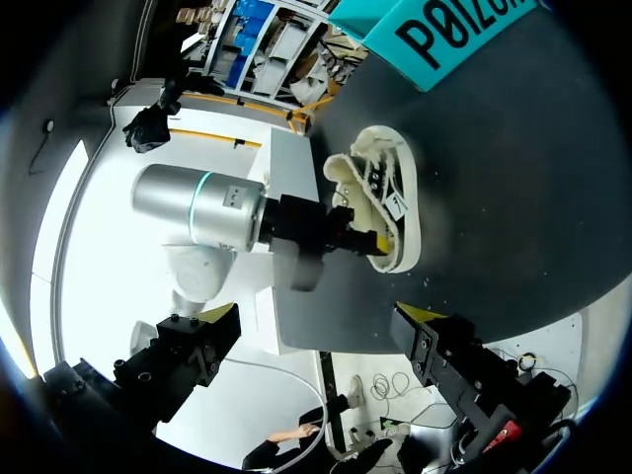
farther from viewpoint point (348,76) vs point (486,317): Point (348,76)
point (448,268) depth estimate: 0.242 meters
point (166,139) distance from point (349,210): 1.530 meters
depth to point (248,393): 1.219 meters
point (349,210) z distance from camera: 0.247 meters
